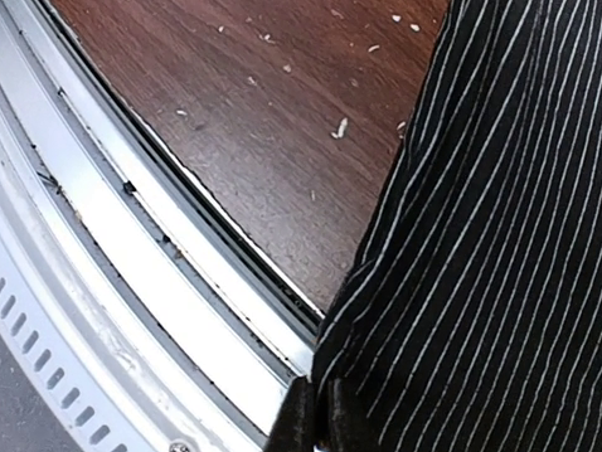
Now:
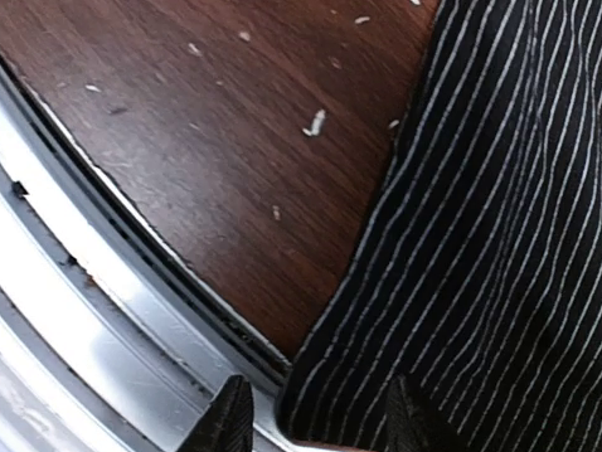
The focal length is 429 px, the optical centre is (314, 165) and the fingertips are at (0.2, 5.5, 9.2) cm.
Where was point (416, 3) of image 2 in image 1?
[416, 29]
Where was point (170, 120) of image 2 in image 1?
[236, 131]
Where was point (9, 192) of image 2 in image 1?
[121, 189]
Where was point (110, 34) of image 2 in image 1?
[192, 74]
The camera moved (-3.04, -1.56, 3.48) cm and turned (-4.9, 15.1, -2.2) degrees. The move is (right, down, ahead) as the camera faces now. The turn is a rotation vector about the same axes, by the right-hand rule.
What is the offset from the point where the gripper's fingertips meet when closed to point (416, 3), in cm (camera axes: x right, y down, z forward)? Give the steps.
Same point in image 1: (416, 29)
Lens distortion: large, but it has little effect on this depth
With the camera's turn undone = (416, 29) rotated by (4.9, -15.1, 2.2) degrees = (308, -6)
Disparity in x = 308 − 416 = -108 px
Pixels from centre = 308 − 314 = -6 px
Depth = (focal length × move right − pixels from centre × move ahead) / disparity = (429 × (-3.04) − (-6) × 3.48) / (-108) = (-1304.16 − (-20.88)) / (-108) = -1283.28 / (-108) = 11.9 cm
Right of the camera ≈ 3.0 cm
Down from the camera ≈ -4.8 cm
Offset = (right, down, depth) − fingertips = (3.0, -4.8, 11.9) − (0.2, 5.5, 9.2) = (2.8, -10.3, 2.7) cm
Would closing now pinch that exact spot? no
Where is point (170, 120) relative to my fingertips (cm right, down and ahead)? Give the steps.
Same point in image 1: (236, 131)
Lens distortion: too large to triangulate
Depth ≈ 11.2 cm
Right of the camera = (x − centre x) × depth / focal length = (170 − 314) × 11.2 / 429 = -3.8 cm
Down from the camera = (y − centre y) × depth / focal length = (120 − 165) × 11.2 / 429 = -1.2 cm
Offset = (right, down, depth) − fingertips = (-3.8, -1.2, 11.2) − (0.2, 5.5, 9.2) = (-4.0, -6.7, 2.0) cm
Would closing now pinch that exact spot? no
